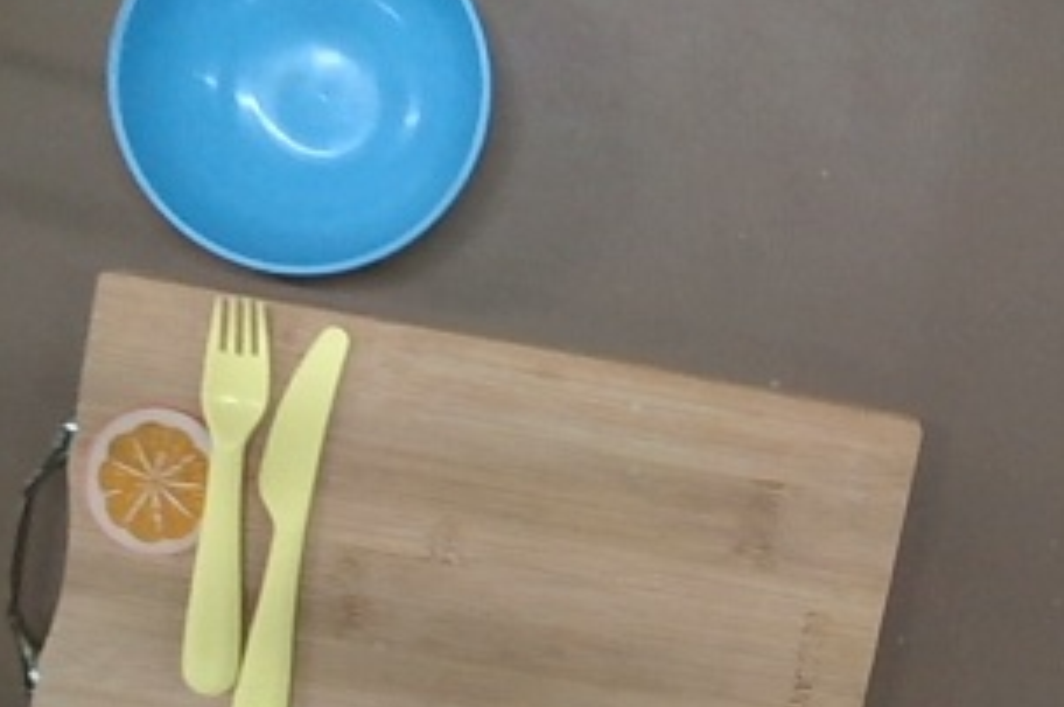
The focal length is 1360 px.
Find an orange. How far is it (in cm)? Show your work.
Pixel: (145, 456)
Edges: (147, 407), (147, 551)
Apparent span = 551 − 407 = 144 px
Actual span ≈ 5.7 cm
Depth = focal length × actual span / apparent span = 1360 × 5.7 / 144 = 53.8 cm
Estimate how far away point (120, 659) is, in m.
0.539
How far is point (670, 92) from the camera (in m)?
0.539
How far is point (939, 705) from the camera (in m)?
0.567
